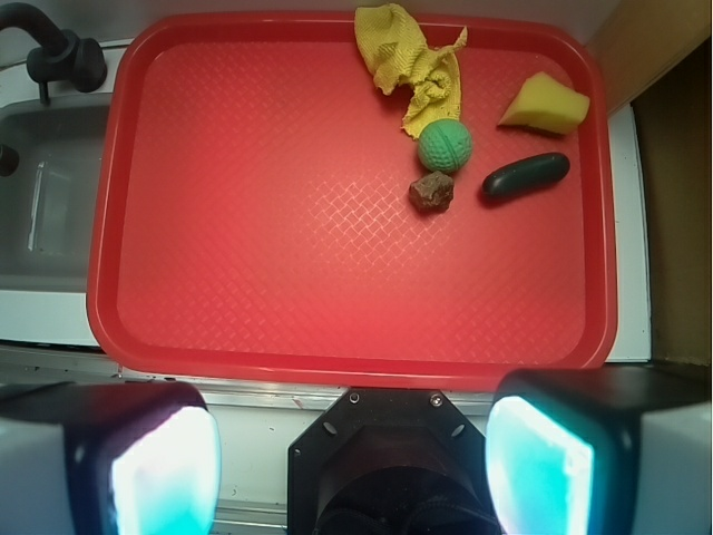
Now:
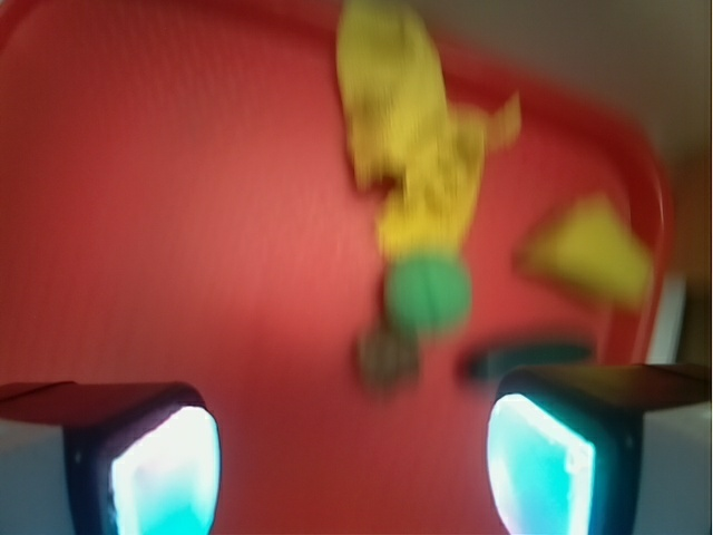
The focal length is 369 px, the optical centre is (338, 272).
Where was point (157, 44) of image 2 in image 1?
[247, 60]
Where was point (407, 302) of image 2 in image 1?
[431, 154]
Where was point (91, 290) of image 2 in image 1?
[245, 201]
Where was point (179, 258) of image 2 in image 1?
[291, 171]
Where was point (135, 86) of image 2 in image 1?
[242, 85]
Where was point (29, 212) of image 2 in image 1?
[198, 168]
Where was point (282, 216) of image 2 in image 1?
[344, 134]
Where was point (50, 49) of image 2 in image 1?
[185, 77]
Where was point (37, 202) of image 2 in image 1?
[201, 161]
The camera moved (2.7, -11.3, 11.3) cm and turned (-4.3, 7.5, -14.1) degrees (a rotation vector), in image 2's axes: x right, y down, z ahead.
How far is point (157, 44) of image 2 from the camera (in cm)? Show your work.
Same point in image 1: (247, 60)
Lens distortion: too large to triangulate
Depth ≈ 18.6 cm
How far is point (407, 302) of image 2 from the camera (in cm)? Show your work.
Same point in image 1: (431, 154)
Lens distortion: small
Corrected for the turn = (431, 154) rotated by (4.3, -7.5, 14.1) degrees = (412, 147)
Shift in y = 147 - 302 = -155 px
Pixels from centre = 147 - 272 = -125 px
Depth = (focal length * move down - pixels from centre * move ahead) / shift = (369 * (-11.3) - (-125) * 11.3) / (-155) = (-4169.7 - (-1412.5)) / (-155) = -2757.2 / (-155) = 17.8 cm
